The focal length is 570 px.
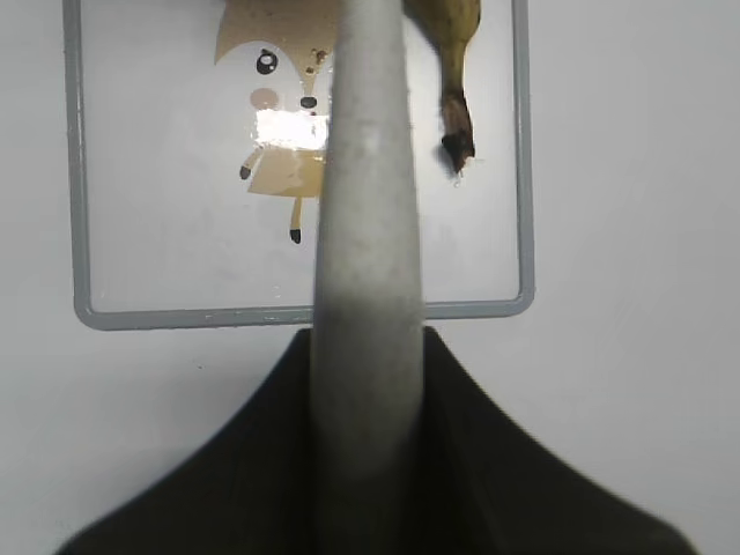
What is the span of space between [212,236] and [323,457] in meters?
0.208

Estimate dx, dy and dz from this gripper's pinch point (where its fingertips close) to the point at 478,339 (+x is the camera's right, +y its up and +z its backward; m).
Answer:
(0.056, -0.018, -0.171)

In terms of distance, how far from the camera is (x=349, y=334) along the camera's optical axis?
0.084m

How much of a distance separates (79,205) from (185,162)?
0.055 metres

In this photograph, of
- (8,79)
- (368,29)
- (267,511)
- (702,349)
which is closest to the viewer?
(267,511)

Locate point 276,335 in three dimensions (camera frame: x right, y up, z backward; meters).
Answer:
(-0.048, -0.041, -0.288)

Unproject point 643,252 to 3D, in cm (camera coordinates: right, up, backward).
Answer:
(14.0, 0.1, -29.5)

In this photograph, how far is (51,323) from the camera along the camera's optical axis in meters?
0.280

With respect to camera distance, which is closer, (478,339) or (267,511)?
(267,511)

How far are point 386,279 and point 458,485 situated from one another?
30 mm

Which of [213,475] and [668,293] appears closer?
[213,475]

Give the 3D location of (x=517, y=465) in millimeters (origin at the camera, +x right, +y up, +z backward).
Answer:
(18, -26, -71)

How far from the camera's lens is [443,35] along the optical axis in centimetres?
26.6

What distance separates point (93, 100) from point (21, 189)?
0.056 m

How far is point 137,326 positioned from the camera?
278 millimetres

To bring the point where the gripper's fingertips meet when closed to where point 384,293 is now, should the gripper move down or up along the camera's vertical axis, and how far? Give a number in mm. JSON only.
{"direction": "up", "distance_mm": 20}

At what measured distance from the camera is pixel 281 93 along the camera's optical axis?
278 mm

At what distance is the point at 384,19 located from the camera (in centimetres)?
9.0

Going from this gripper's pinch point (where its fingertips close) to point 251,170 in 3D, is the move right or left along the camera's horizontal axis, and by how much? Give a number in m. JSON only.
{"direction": "left", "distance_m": 0.058}

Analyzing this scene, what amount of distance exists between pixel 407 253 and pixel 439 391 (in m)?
0.023

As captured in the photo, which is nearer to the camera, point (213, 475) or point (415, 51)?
point (213, 475)

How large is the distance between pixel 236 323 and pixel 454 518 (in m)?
0.229

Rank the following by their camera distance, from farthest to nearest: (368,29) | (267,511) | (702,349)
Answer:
(702,349) → (368,29) → (267,511)

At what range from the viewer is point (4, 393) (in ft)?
0.920

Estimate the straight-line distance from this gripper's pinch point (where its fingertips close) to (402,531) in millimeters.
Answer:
38

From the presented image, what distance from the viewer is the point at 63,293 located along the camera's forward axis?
280 millimetres

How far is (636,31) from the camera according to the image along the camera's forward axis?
0.943 ft
